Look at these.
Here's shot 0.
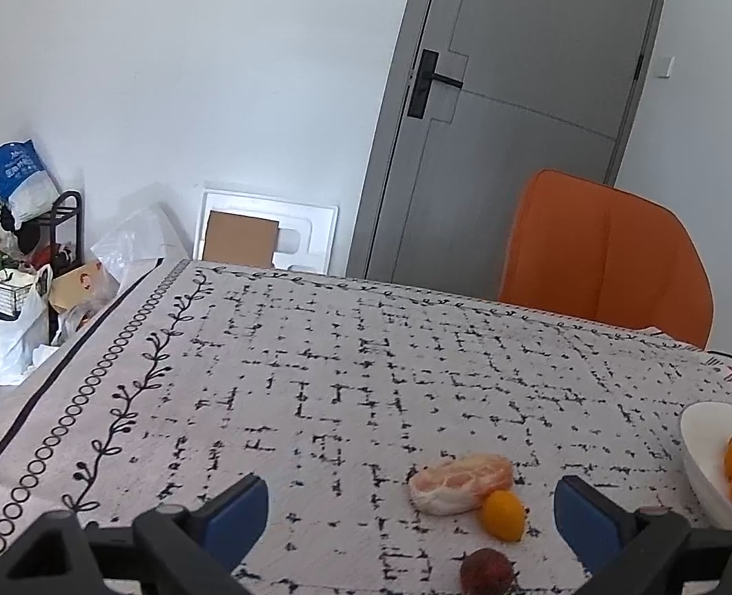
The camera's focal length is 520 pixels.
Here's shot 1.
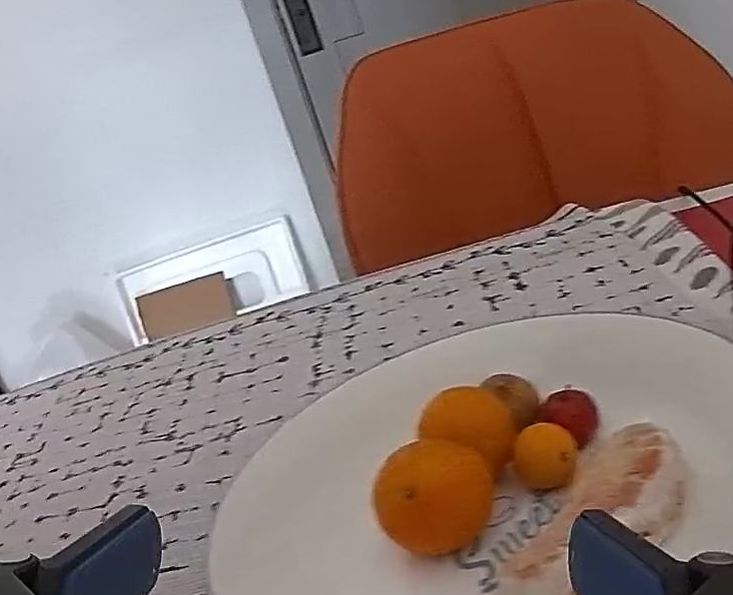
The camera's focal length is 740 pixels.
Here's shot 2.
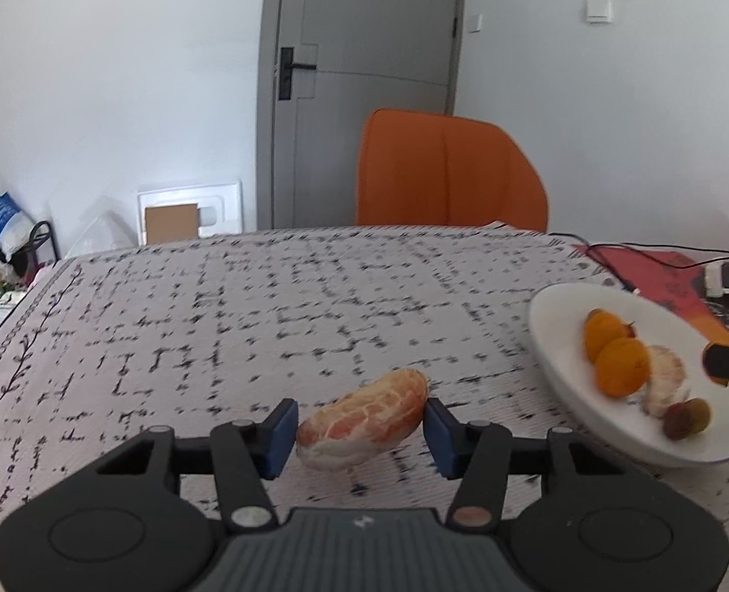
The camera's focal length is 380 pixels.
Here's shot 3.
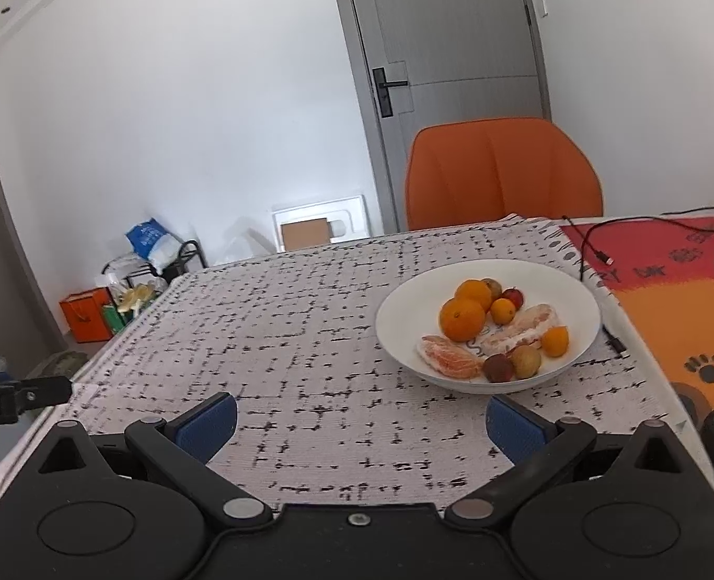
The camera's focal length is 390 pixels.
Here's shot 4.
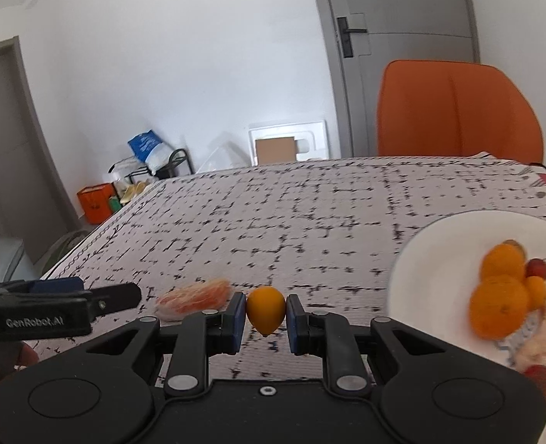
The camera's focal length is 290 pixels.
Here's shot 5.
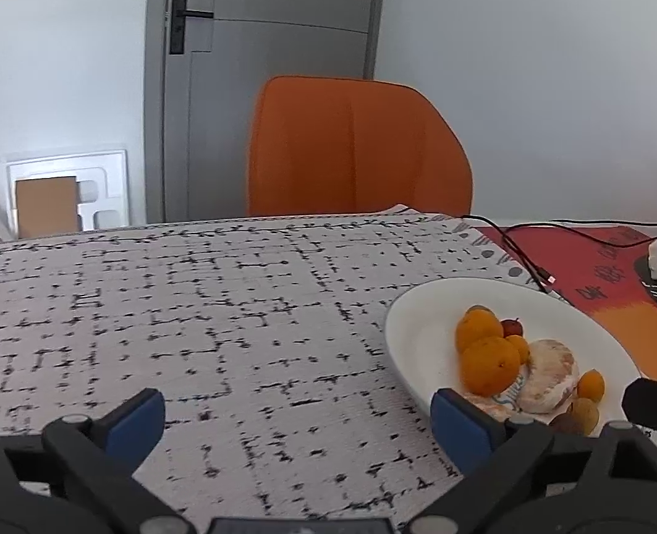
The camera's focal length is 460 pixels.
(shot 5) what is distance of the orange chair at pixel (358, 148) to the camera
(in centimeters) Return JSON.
{"estimate_cm": 86.0}

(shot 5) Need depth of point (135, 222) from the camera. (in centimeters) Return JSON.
{"estimate_cm": 164.2}

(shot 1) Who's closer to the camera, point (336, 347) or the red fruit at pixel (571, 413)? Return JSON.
{"estimate": "red fruit at pixel (571, 413)"}

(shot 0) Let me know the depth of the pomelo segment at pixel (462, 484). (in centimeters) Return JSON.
{"estimate_cm": 25.4}

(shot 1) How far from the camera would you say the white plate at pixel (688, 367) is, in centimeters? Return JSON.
{"estimate_cm": 26.6}

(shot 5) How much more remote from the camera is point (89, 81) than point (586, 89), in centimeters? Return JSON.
{"estimate_cm": 48.6}

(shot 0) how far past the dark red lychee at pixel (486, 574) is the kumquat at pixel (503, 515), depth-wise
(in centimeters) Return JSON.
{"estimate_cm": 4.0}

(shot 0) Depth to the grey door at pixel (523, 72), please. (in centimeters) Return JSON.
{"estimate_cm": 157.8}

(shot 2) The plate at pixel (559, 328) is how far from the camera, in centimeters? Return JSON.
{"estimate_cm": 25.8}

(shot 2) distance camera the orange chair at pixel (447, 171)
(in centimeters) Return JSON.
{"estimate_cm": 76.5}

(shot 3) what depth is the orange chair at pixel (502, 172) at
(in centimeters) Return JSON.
{"estimate_cm": 85.0}

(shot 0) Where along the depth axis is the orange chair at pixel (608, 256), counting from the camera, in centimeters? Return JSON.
{"estimate_cm": 85.7}

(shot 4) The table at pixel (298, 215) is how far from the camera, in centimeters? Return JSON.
{"estimate_cm": 31.8}

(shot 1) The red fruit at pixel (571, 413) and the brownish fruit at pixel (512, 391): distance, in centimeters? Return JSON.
{"estimate_cm": 2.6}

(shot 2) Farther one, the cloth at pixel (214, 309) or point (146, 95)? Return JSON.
{"estimate": "point (146, 95)"}

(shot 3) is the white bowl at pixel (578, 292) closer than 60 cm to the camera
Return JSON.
{"estimate": true}

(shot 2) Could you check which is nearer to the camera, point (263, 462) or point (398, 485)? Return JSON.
{"estimate": "point (263, 462)"}

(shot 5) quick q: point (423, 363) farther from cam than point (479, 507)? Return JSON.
{"estimate": true}

